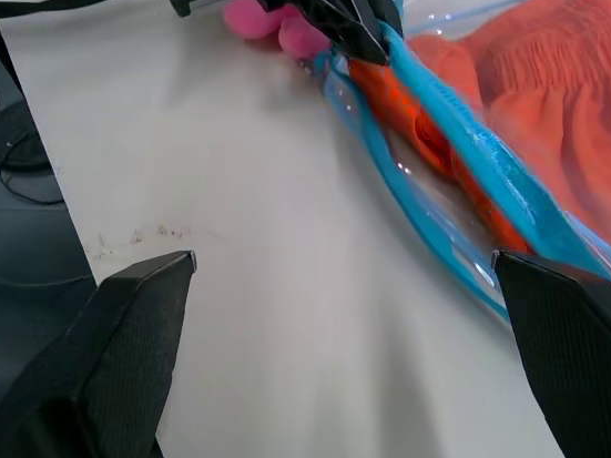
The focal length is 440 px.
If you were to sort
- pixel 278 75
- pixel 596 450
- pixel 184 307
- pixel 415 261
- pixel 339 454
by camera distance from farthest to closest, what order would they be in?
pixel 278 75
pixel 415 261
pixel 339 454
pixel 184 307
pixel 596 450

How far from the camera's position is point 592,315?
6.5 cm

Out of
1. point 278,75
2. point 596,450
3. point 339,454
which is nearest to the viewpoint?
point 596,450

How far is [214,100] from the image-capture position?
0.253 metres

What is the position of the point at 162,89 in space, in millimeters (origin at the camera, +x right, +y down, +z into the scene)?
(-86, -84, 262)

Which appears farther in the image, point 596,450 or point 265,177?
point 265,177

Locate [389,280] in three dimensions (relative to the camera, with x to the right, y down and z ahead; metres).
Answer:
(0.034, 0.021, 0.177)

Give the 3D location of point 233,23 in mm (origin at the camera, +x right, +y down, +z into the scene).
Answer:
(-42, -121, 255)

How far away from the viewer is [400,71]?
0.591 ft

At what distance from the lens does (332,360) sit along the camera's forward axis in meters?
0.158

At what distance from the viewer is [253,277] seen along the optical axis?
0.595 ft

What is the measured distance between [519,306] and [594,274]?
0.018 metres

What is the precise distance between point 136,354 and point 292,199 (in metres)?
0.143

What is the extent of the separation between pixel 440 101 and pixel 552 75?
0.319ft

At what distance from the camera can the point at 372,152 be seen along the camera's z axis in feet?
0.695

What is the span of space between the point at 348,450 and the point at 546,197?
0.103 m

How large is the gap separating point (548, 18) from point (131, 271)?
27.5cm

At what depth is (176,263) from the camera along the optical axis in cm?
9.1

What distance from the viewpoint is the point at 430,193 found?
7.72 inches

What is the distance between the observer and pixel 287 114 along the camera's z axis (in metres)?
0.242

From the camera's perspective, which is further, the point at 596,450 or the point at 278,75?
the point at 278,75

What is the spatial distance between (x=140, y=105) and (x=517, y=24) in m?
0.225

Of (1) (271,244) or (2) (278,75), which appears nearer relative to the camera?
(1) (271,244)
